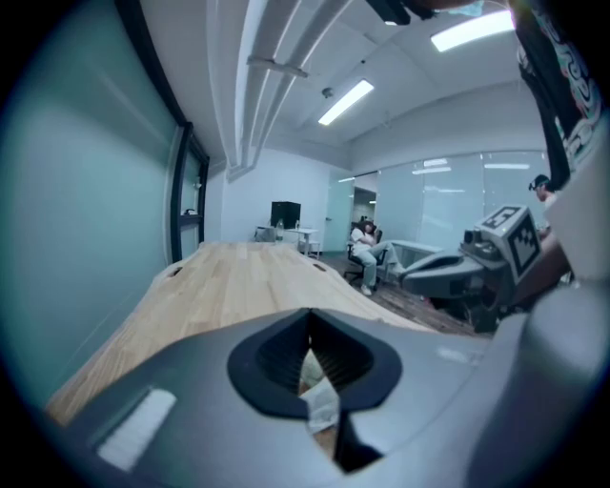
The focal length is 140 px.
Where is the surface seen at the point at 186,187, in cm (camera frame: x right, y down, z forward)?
(-140.1, -60.0, 132.3)

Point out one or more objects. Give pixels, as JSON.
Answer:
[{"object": "white wet wipe", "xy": [321, 405]}]

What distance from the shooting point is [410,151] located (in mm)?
2481

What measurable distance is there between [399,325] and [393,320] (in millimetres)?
25

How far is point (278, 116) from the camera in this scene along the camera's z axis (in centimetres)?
282.9

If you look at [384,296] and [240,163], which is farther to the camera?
[240,163]

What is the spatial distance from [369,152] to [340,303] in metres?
4.394

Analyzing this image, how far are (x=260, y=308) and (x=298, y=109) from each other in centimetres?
382.6

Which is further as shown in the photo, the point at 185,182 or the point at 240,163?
the point at 240,163

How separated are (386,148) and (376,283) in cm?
325.9

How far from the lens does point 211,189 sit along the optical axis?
1847 millimetres

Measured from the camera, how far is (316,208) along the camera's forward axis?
12.608 feet

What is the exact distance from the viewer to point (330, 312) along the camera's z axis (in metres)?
0.102

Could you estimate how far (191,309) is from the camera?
300 millimetres

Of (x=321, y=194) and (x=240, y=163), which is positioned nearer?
(x=240, y=163)

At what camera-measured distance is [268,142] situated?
306.5cm

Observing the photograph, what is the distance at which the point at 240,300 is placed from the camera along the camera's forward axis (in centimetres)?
38.6

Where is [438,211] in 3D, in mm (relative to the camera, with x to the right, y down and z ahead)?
(2450, -519, 2099)
